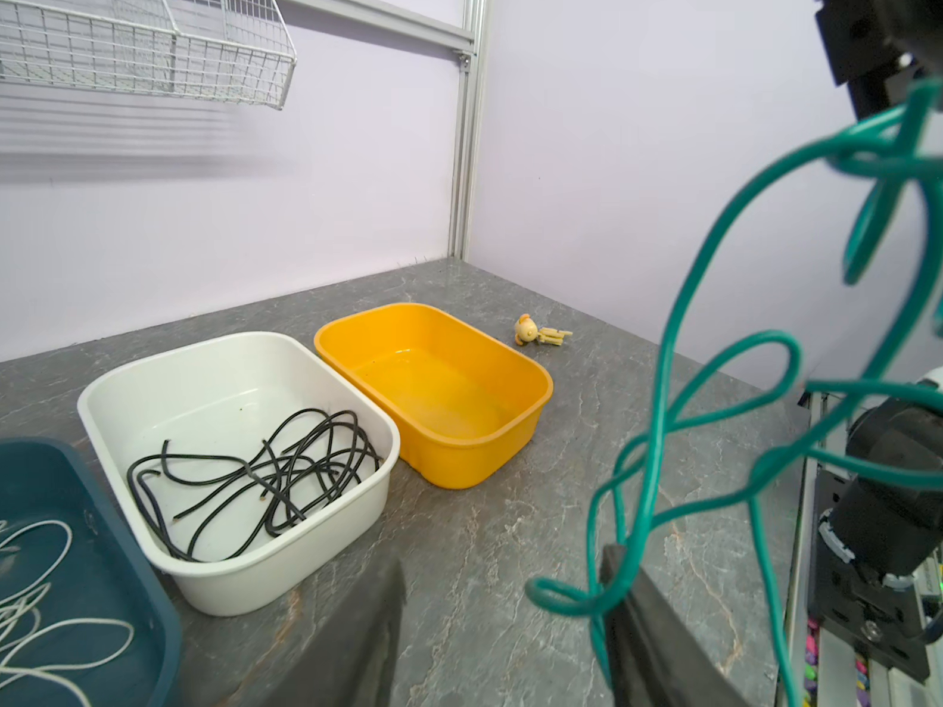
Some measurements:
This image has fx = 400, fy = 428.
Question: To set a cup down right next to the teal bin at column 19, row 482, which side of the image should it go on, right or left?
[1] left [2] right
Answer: 1

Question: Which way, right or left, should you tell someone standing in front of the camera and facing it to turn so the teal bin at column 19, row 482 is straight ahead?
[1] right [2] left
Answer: 1

